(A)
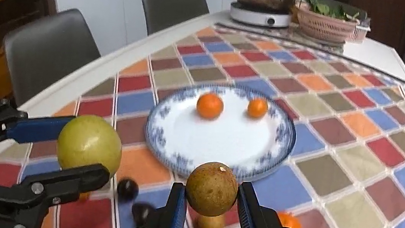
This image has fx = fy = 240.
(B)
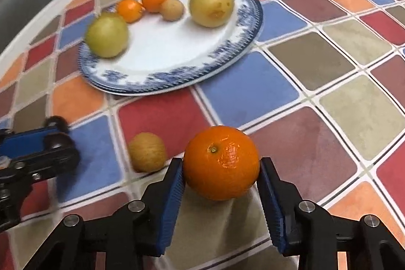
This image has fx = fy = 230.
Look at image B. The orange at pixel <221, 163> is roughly 4 cm across.
